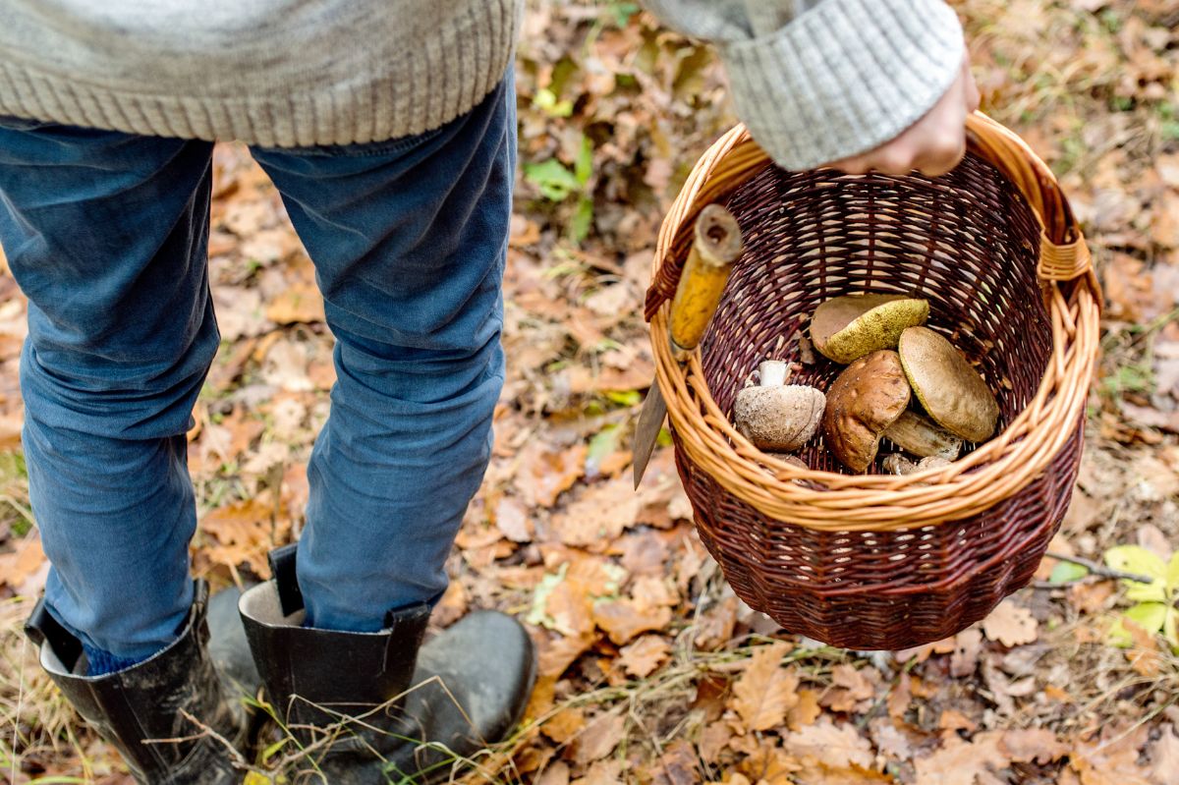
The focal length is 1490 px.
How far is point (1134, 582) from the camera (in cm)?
129.8
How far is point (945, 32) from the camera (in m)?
0.832
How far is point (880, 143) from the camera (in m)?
0.837
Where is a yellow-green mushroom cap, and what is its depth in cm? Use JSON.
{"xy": [948, 385], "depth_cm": 115.9}
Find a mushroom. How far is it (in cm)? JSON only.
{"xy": [865, 407], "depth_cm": 116.9}
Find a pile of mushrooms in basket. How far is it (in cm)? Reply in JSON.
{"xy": [872, 391], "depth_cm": 116.9}
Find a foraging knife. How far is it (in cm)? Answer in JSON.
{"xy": [690, 312], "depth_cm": 98.5}
